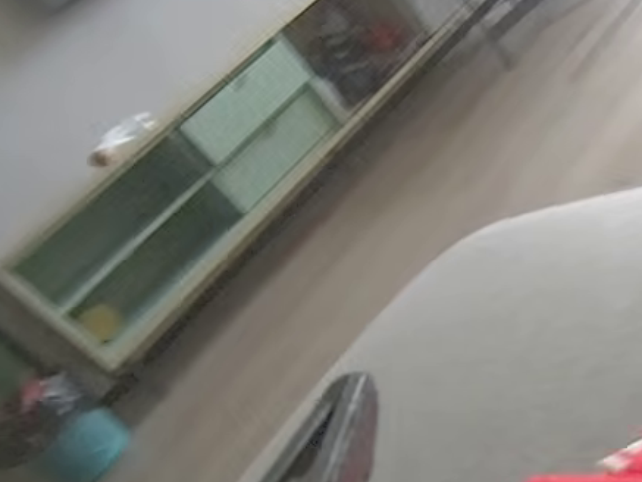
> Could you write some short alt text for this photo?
A blurry, slanted view of a room with a pale table in front and a low display cabinet along the wall.
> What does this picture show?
It is a tilted, blurry indoor view of a pale tabletop with a dark gripper tip over it, and a low cabinet with glass-like panels standing across the floor.
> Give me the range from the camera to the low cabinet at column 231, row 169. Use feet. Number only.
7.2
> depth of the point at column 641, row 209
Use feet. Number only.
1.3
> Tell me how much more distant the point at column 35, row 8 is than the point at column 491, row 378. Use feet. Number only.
6.4
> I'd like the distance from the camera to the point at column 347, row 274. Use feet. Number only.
6.0
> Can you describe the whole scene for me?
The camera is tilted, looking past a smooth, pale table with a rounded edge, with a dark gripper tip at the bottom and something bright red in the lower right corner. Across a brownish floor, a long, low cabinet with a light frame and greenish panels stands against a pale wall, with a clear or whitish crinkled item on top. A blue container sits near the cabinet's end at the lower left, beside some dark and reddish clutter.
